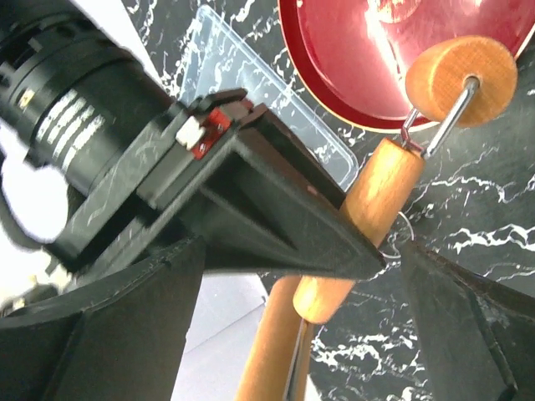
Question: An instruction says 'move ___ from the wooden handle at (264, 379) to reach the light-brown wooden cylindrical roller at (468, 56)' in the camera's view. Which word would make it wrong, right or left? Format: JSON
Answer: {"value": "left"}

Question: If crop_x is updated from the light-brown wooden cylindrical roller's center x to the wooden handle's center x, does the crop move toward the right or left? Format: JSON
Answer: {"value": "left"}

